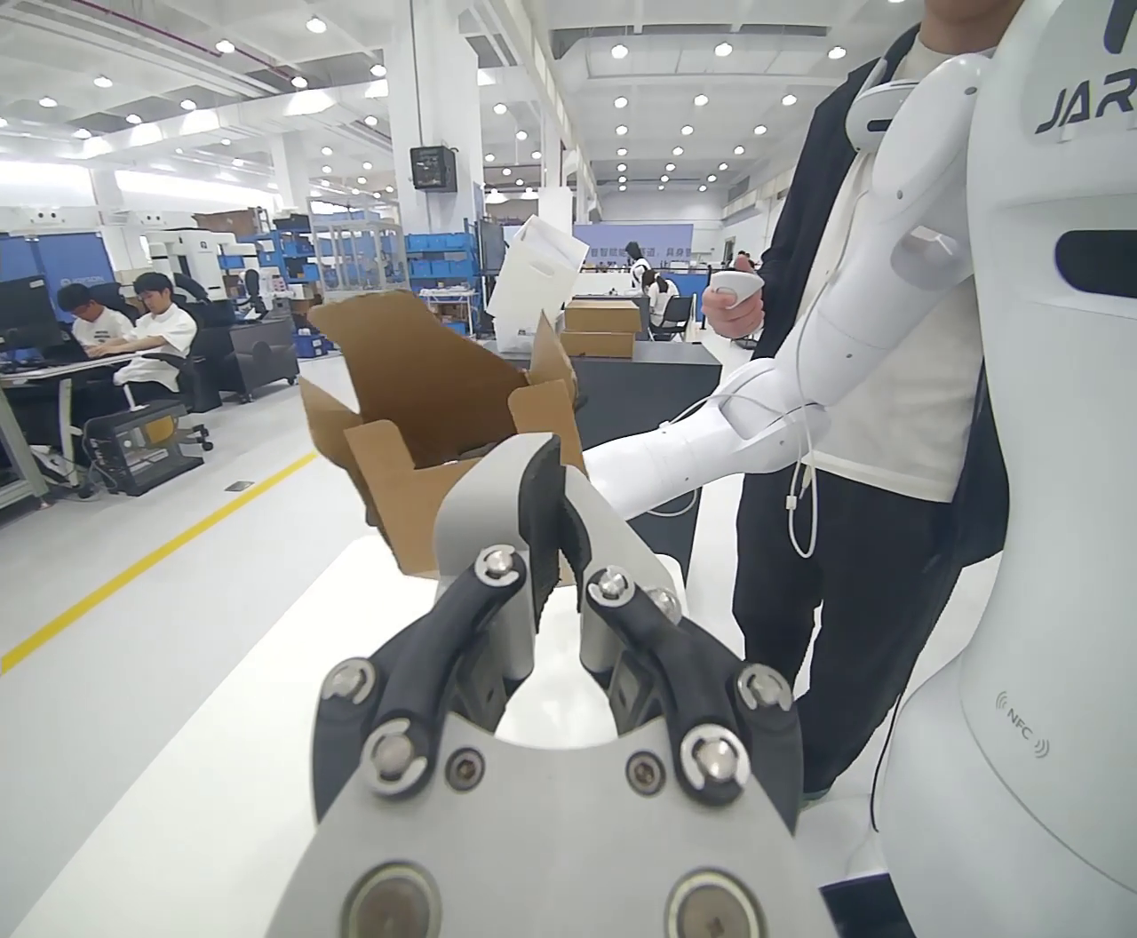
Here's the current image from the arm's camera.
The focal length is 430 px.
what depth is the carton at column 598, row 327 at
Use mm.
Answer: ~1185mm
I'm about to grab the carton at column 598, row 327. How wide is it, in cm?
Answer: ~21.3cm
